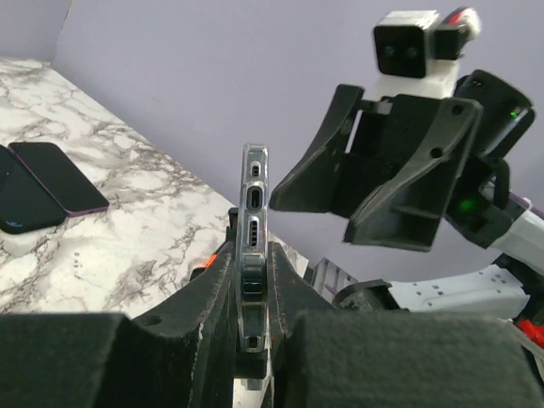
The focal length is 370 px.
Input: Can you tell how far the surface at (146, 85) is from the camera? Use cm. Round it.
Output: Approximately 78 cm.
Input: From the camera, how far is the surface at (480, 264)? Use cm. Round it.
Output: About 73 cm.
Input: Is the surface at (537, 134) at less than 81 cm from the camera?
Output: yes
